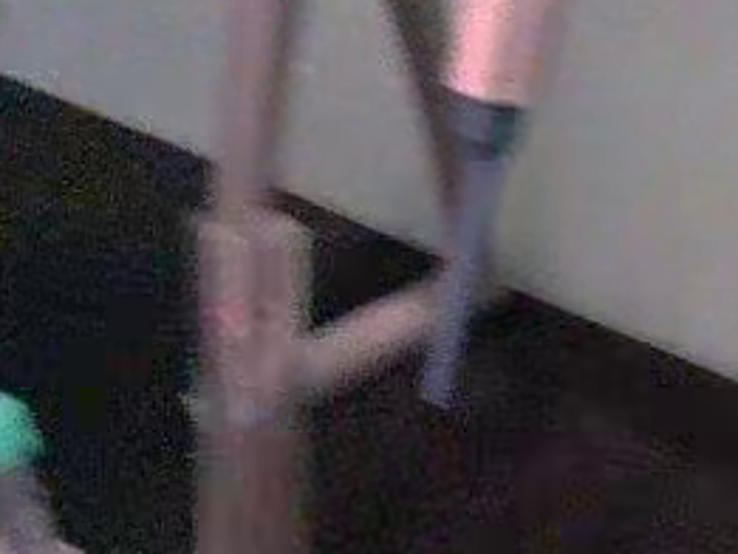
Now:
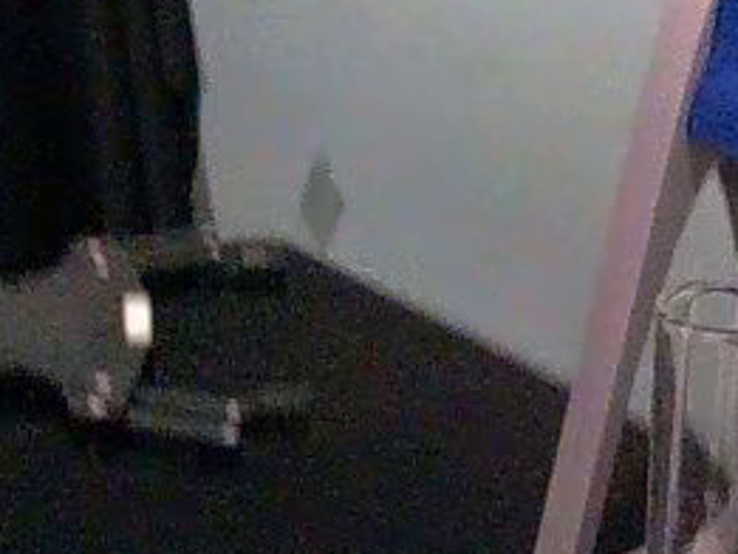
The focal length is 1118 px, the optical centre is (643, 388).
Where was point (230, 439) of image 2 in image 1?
out of view
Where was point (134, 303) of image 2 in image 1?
out of view
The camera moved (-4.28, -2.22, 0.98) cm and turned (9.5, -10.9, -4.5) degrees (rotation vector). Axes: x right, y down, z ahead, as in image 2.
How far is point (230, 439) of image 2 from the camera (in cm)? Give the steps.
Same point in image 1: out of view, so can't triangulate
Depth by eye ≈ 36.4 cm
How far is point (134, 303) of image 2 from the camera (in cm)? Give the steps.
Same point in image 1: out of view, so can't triangulate
Depth by eye ≈ 38.8 cm
